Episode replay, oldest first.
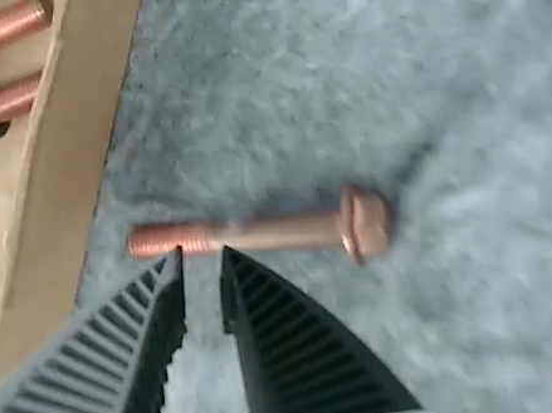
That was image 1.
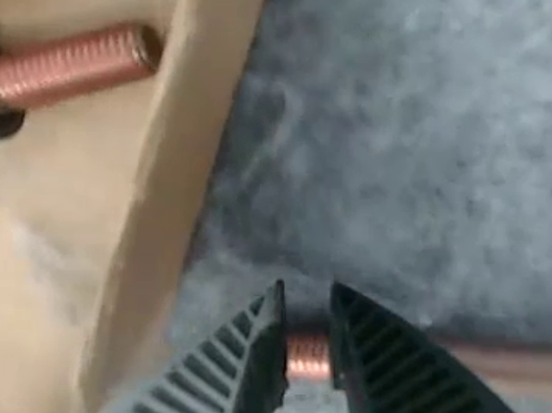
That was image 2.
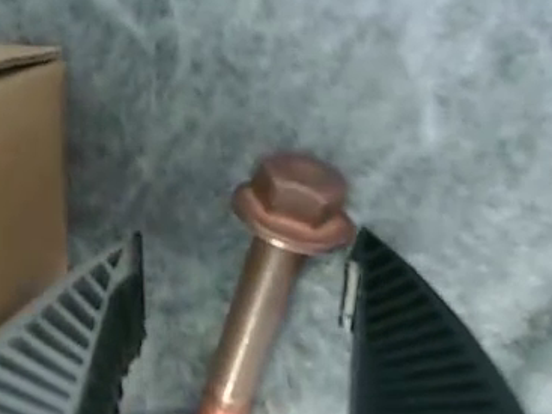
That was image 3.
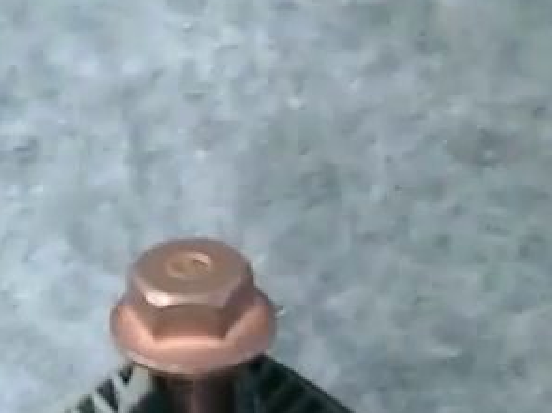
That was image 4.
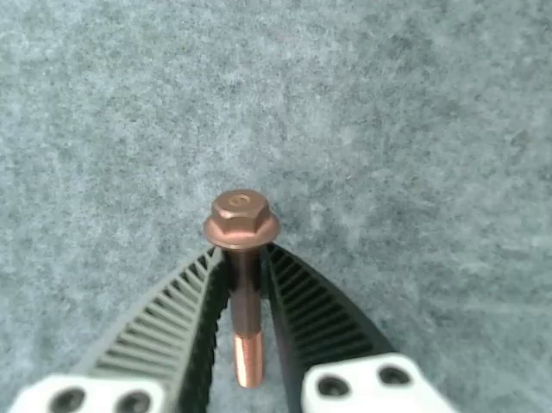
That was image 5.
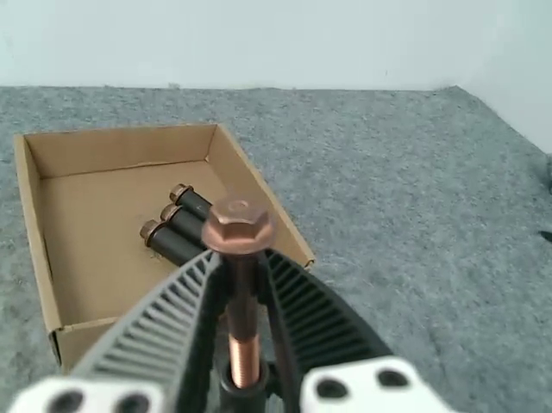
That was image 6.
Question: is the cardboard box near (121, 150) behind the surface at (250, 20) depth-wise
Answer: No.

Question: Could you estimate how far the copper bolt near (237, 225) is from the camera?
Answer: Roughly 4.4 inches.

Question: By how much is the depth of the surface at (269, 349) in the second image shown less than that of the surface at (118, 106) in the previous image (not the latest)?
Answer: 1.1 inches.

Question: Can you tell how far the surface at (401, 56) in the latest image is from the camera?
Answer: Roughly 27.0 inches.

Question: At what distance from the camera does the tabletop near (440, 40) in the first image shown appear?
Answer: Roughly 5.3 inches.

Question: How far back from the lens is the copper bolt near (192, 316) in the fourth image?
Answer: Roughly 4.4 inches.

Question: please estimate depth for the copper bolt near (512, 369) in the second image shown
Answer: Roughly 4.8 inches.

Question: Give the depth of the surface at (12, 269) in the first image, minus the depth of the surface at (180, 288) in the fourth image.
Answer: 1.6 inches.

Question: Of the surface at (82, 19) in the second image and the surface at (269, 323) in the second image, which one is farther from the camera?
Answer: The surface at (82, 19) in the second image.

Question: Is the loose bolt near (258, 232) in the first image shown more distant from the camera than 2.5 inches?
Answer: Yes.

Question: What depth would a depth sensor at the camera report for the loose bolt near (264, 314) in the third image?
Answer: Roughly 5.1 inches.

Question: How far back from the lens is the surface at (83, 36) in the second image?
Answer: Roughly 5.3 inches.

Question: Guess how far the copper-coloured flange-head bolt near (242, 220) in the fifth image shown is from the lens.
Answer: Roughly 4.3 inches.

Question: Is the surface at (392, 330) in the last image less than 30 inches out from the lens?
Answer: Yes.

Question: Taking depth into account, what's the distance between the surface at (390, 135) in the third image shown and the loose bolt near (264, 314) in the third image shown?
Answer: Roughly 1.6 inches.

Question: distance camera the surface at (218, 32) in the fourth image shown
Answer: Roughly 6.4 inches.

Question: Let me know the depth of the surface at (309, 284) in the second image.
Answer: Roughly 5.3 inches.

